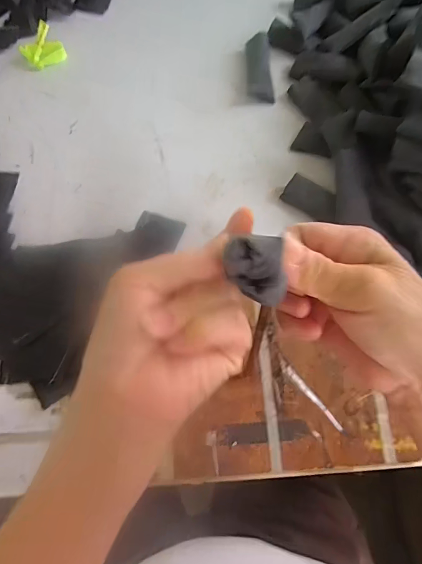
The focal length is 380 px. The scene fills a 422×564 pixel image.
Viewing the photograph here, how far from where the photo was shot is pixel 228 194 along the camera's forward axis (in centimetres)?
45.9

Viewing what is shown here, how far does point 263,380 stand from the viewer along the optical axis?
0.367 m

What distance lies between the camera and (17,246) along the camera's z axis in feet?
1.399

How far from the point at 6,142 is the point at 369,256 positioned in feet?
1.579

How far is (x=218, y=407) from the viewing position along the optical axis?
356 millimetres

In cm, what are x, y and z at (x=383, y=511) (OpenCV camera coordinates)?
(21.4, 28.4, 46.8)

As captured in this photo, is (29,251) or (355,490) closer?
(29,251)

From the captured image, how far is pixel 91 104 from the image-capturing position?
51.6 centimetres

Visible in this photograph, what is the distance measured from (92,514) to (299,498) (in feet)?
1.003

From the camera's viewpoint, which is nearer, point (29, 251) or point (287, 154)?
point (29, 251)

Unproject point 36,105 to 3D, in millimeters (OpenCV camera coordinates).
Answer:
(-237, -238, 513)

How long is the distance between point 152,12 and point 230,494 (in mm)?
680

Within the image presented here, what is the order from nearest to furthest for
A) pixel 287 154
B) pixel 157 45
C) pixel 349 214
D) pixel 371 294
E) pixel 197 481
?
pixel 371 294, pixel 197 481, pixel 349 214, pixel 287 154, pixel 157 45

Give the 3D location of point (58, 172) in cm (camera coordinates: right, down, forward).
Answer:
(-19.0, -13.6, 47.1)

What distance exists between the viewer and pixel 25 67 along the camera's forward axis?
53.8 cm

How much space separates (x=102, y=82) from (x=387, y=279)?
506mm

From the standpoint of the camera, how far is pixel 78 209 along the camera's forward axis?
450 mm

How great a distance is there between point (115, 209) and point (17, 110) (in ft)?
0.696

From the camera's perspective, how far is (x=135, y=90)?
52.8 centimetres

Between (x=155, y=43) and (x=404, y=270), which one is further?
(x=155, y=43)

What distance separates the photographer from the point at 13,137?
1.607ft

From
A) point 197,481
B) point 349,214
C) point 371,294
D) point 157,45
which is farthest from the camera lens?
point 157,45

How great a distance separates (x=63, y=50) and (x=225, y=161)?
295 mm
